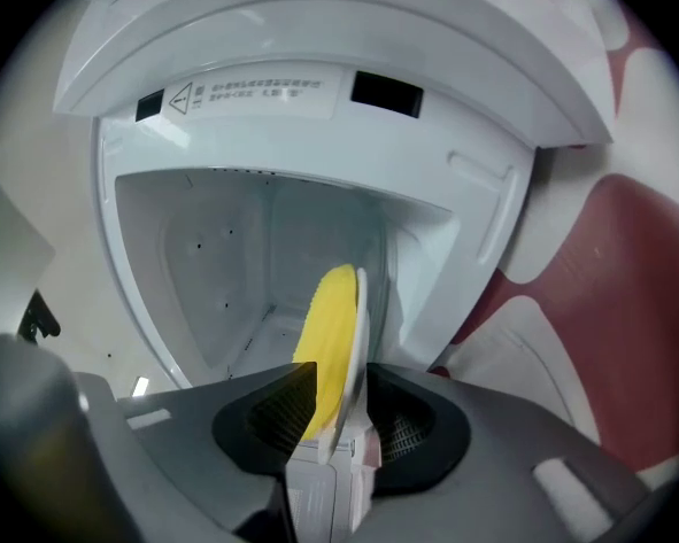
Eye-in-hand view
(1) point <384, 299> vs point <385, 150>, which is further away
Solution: point <384, 299>
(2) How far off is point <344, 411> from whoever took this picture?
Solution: around 8.2 centimeters
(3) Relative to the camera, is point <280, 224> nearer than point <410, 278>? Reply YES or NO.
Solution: NO
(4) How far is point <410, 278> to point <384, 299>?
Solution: around 3.8 centimeters
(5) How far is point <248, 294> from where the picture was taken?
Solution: around 29.7 centimeters
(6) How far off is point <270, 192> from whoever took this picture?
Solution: around 28.3 centimeters
